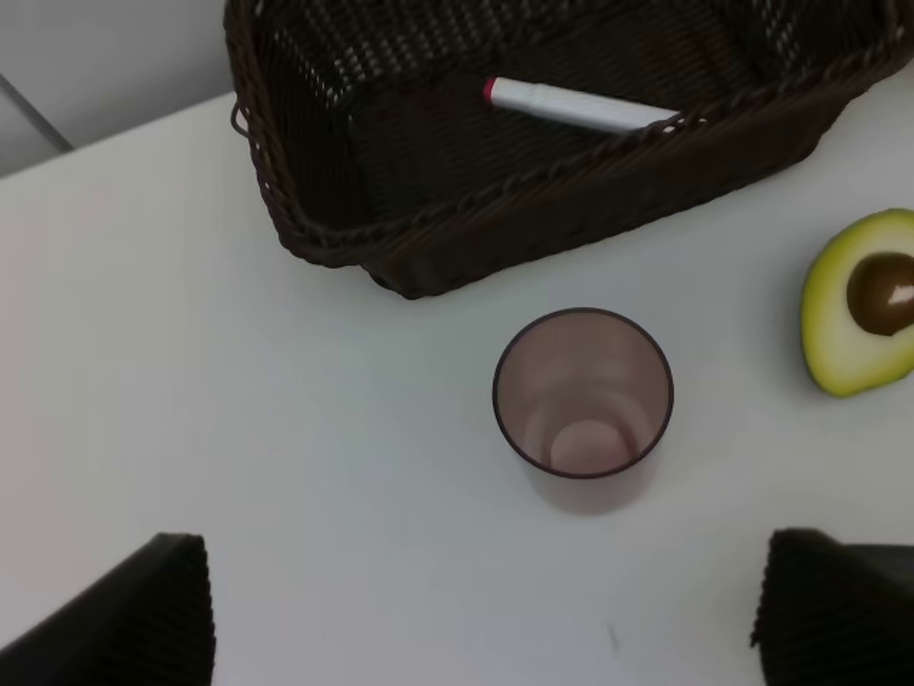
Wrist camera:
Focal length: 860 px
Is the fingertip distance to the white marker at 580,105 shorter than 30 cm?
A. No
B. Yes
A.

